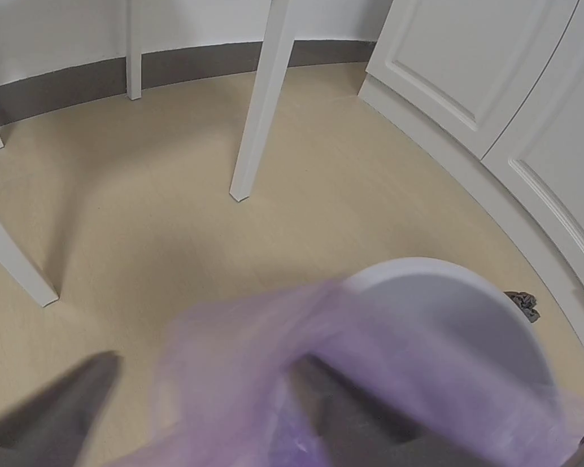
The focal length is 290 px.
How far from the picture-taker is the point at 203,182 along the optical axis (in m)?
0.481

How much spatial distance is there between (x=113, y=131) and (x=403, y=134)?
757mm

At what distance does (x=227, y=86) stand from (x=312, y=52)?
0.390 meters

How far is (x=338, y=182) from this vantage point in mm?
596

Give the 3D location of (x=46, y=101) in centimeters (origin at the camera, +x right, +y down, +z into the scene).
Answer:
(-50.2, -28.1, 43.1)

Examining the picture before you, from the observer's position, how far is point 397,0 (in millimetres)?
638

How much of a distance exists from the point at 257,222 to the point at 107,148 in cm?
31.4

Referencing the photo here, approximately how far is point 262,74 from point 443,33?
22.91 inches

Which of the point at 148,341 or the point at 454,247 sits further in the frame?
the point at 454,247

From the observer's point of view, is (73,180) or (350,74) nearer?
(73,180)

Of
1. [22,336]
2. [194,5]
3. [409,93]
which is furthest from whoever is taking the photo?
[409,93]

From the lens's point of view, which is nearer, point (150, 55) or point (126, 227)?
point (126, 227)

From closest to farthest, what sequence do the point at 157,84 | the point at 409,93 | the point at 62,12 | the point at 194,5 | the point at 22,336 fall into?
the point at 22,336
the point at 62,12
the point at 194,5
the point at 157,84
the point at 409,93

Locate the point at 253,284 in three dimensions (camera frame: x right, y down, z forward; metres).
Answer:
(-0.051, 0.072, 0.406)

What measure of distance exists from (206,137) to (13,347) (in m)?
0.493

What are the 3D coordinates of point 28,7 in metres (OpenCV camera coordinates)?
(-0.435, -0.411, 0.281)

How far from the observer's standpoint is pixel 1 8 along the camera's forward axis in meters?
0.245

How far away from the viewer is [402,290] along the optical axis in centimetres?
19.0

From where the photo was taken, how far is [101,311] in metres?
0.306

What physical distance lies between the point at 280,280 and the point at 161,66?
566 mm

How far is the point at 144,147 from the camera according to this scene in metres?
0.484

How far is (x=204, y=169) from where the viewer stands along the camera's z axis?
0.500 m

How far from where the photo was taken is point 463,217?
679mm
